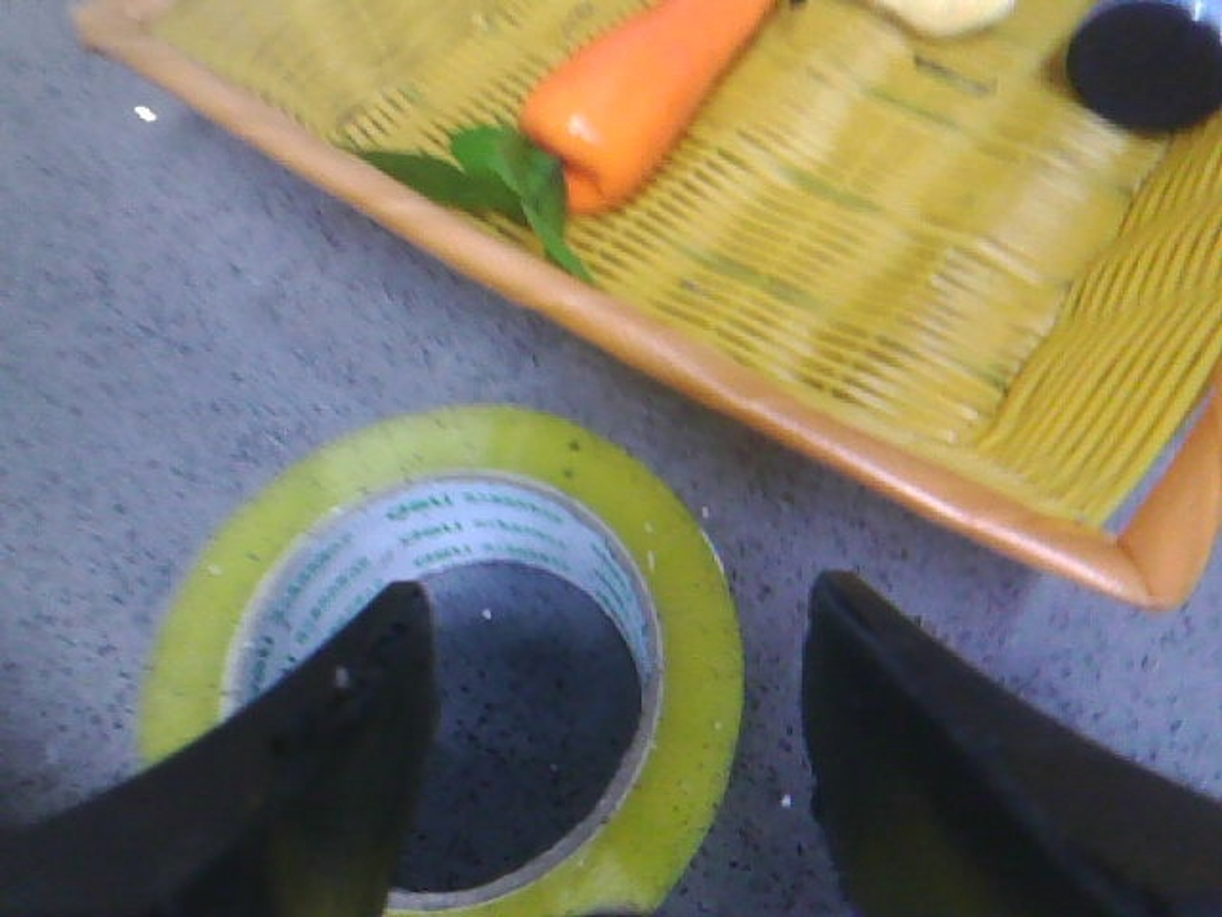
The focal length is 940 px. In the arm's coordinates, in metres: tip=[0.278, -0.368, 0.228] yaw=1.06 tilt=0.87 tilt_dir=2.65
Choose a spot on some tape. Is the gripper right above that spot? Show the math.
Tape: pixel (422, 495)
Going straight down, the gripper lands at: (604, 762)
Error right in the image ~ -0.038 m
Error up in the image ~ 0.053 m
Image right, in the arm's axes = (cos(yaw), sin(yaw)) = (cos(1.06), sin(1.06)) = (0.489, 0.872)
Image up, in the arm's axes = (-sin(yaw), cos(yaw)) = (-0.872, 0.489)
Move = error right * image right + error up * image up = -0.038 * (0.489, 0.872) + 0.053 * (-0.872, 0.489) = (-0.065, -0.007) m
Target = tip + move = (0.278, -0.368) + (-0.065, -0.007) = (0.213, -0.375) m
Distance to move = sqrt((-0.065)**2 + (-0.007)**2) = 0.065 m
Lined up (within 0.02 m)? 0.065 >= 0.02, so no
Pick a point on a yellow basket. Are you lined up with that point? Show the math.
Yellow basket: pixel (898, 256)
Going straight down, the gripper lands at: (604, 762)
Error right in the image ~ 0.082 m
Error up in the image ~ 0.144 m
Image right, in the arm's axes = (cos(yaw), sin(yaw)) = (cos(1.06), sin(1.06)) = (0.489, 0.872)
Image up, in the arm's axes = (-sin(yaw), cos(yaw)) = (-0.872, 0.489)
Move = error right * image right + error up * image up = 0.082 * (0.489, 0.872) + 0.144 * (-0.872, 0.489) = (-0.085, 0.142) m
Target = tip + move = (0.278, -0.368) + (-0.085, 0.142) = (0.193, -0.226) m
Distance to move = sqrt((-0.085)**2 + 0.142**2) = 0.165 m
Lined up (within 0.02 m)? 0.165 >= 0.02, so no
